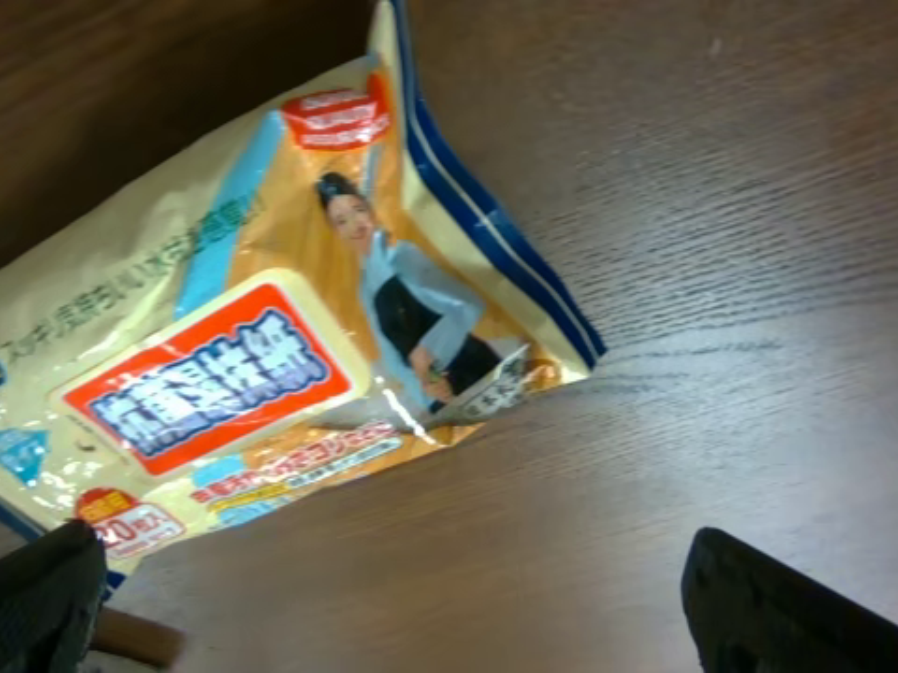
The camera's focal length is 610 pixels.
The distance from the fingertips to the packet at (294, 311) is 0.084 metres.
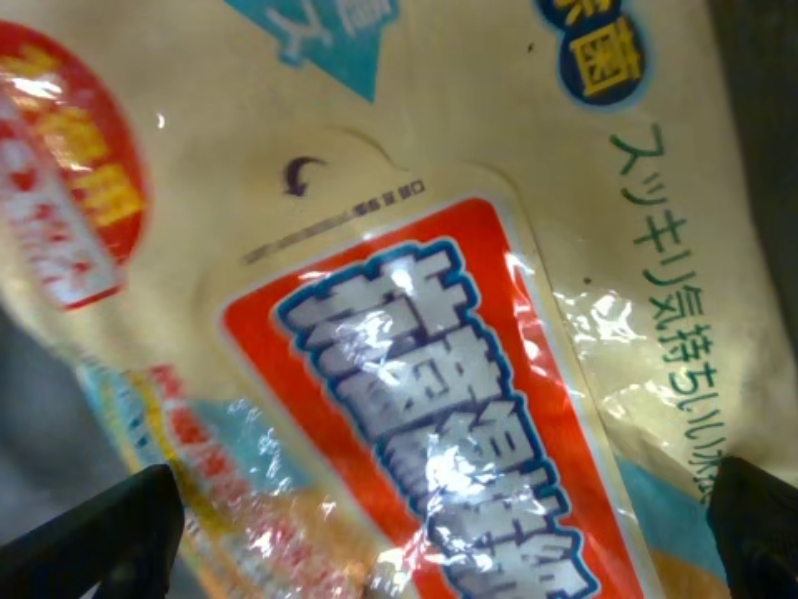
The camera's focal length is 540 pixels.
The distance from the fingertips to the bag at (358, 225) is 0.049 metres.
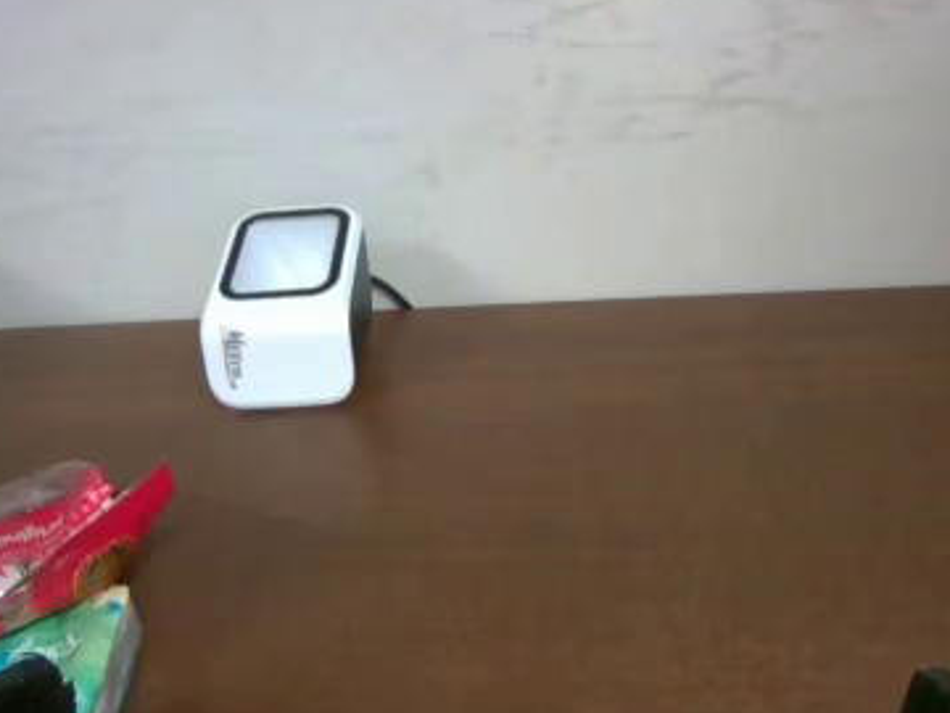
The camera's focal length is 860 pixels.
The distance from the fingertips to the packet at (22, 553) is 0.301 metres.
